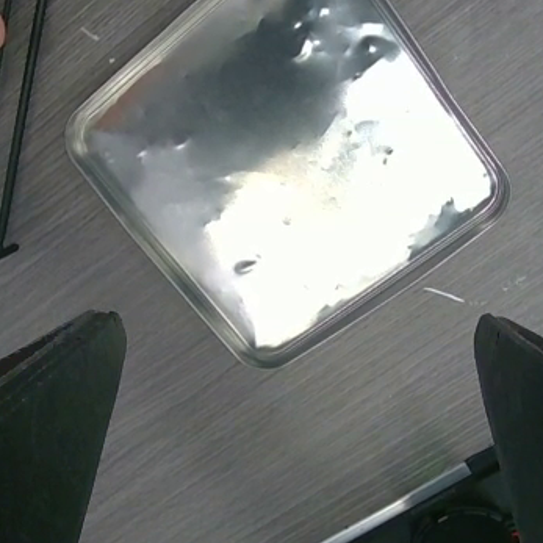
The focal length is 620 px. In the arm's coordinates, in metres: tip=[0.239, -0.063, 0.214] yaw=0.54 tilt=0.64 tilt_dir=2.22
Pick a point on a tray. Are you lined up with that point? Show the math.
Tray: at (284, 151)
Spot straight below the gripper: (331, 195)
Error right in the image: about -0.026 m
Error up in the image: about 0.025 m
Image right, in the arm's axes = (cos(yaw), sin(yaw)) = (cos(0.54), sin(0.54)) = (0.858, 0.514)
Image up, in the arm's axes = (-sin(yaw), cos(yaw)) = (-0.514, 0.858)
Move = error right * image right + error up * image up = -0.026 * (0.858, 0.514) + 0.025 * (-0.514, 0.858) = (-0.035, 0.008) m
New position = tip + move = (0.239, -0.063) + (-0.035, 0.008) = (0.204, -0.055) m
Distance to move = sqrt((-0.035)^2 + 0.008^2) = 0.036 m
Lined up (within 0.02 m)? 0.036 >= 0.02, so no
